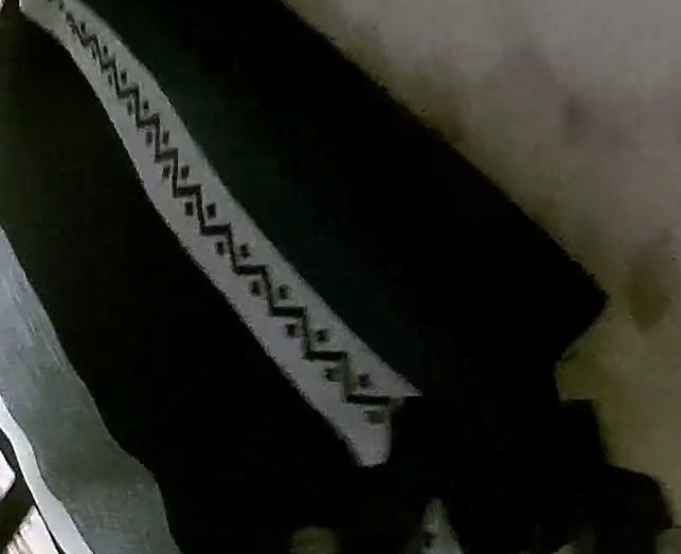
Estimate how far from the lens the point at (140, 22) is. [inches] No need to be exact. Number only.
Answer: 6
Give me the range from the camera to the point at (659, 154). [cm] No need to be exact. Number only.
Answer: 11
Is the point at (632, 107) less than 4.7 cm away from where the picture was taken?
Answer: No.
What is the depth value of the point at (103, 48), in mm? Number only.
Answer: 164
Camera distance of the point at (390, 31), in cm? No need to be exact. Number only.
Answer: 14
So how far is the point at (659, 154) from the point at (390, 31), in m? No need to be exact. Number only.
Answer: 0.07
